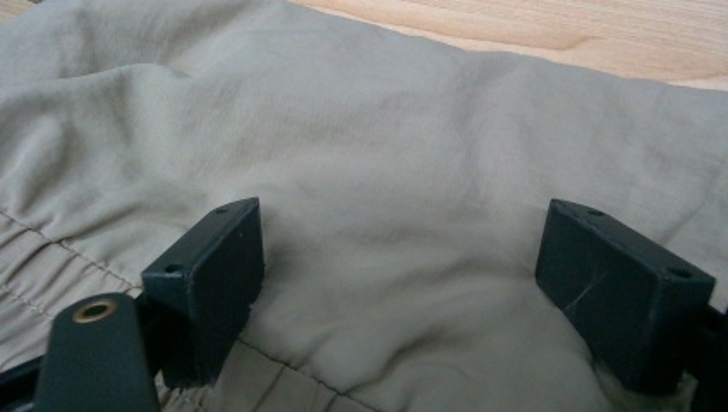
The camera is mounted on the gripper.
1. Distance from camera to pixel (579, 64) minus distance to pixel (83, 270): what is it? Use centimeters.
5.7 cm
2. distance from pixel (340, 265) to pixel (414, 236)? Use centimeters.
1.9 cm
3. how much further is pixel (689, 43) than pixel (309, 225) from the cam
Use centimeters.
5.3 cm
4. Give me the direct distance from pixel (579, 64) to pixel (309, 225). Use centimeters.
12.9 cm
